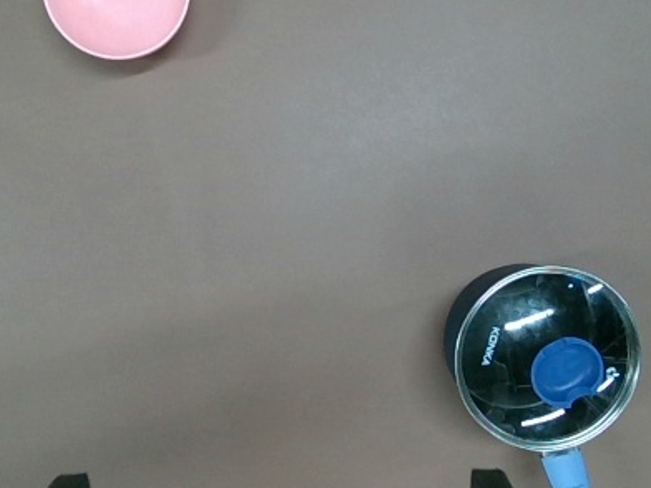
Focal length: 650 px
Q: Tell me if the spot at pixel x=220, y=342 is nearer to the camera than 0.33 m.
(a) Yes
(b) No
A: b
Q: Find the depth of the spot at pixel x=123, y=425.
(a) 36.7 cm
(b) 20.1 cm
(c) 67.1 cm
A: c
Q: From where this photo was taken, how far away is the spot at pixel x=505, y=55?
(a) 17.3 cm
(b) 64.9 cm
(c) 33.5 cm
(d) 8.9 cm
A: b
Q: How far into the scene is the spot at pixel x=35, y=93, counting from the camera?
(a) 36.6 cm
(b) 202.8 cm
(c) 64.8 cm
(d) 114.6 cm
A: c
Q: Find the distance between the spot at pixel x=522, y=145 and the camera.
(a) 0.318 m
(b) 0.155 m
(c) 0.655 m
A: c
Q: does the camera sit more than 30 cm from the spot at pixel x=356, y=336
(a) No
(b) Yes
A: b
